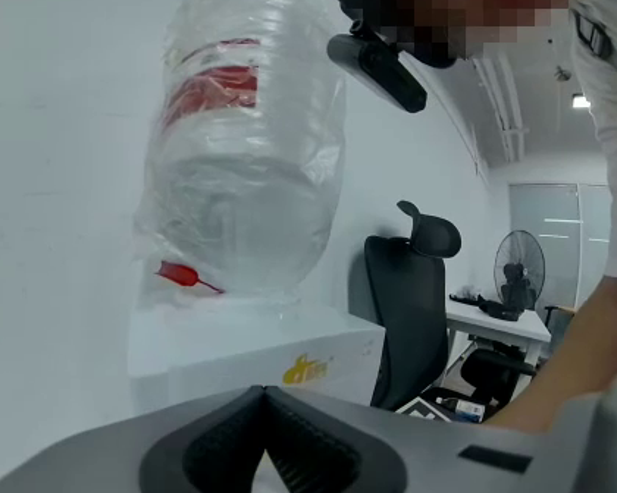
Estimate the distance from the camera to pixel column 229, row 156.
About 176 mm
Say the depth of pixel column 174, row 94.
About 183 mm
From where this photo was taken, how far away is pixel column 359, row 417?
About 70 mm
Camera distance of pixel column 288, row 156?
About 196 mm
How far from the camera would you say pixel column 91, row 226 is?
About 234 mm
How much farther than pixel column 206, row 245 is pixel column 338, row 289 from the camera?
About 403 mm
